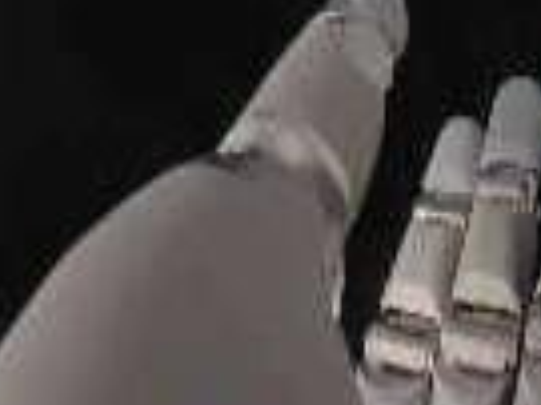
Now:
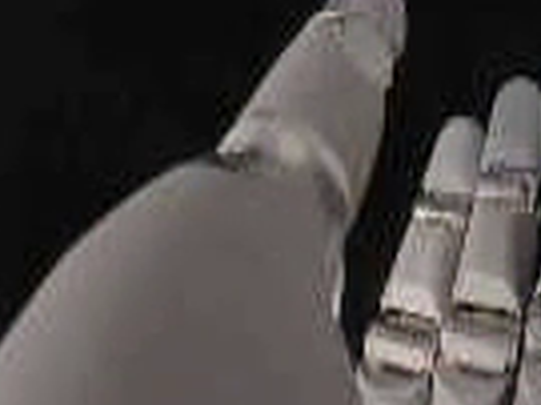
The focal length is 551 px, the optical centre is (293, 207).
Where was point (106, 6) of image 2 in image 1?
[108, 25]
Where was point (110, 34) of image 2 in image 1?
[113, 53]
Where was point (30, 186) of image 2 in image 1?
[33, 209]
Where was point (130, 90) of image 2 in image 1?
[134, 110]
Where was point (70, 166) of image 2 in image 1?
[74, 188]
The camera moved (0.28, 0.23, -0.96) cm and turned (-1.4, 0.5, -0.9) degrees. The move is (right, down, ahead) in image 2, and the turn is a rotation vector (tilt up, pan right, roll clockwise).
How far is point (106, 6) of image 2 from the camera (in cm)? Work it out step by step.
Same point in image 1: (108, 25)
Lens distortion: too large to triangulate
Estimated depth ≈ 75.2 cm
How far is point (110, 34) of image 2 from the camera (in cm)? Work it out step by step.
Same point in image 1: (113, 53)
Lens distortion: too large to triangulate
Estimated depth ≈ 73.9 cm
